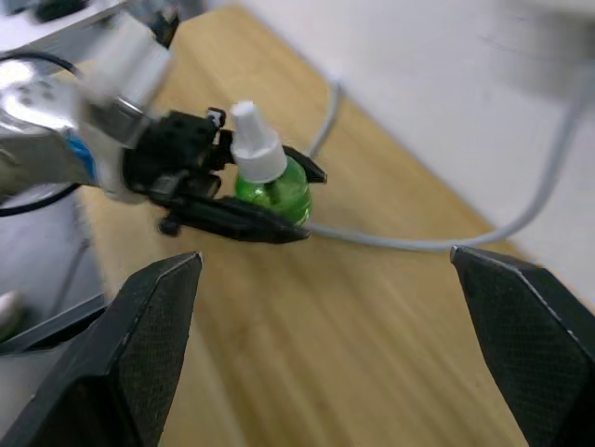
The depth at the surface at <240, 315> is 27.6 centimetres.
With the surface at <442, 389> set to zero depth, the surface at <440, 223> sits at 6.5 centimetres.
Comparing how far the surface at <372, 185> and the surface at <520, 13> are from the camera, the nearer is the surface at <520, 13>.
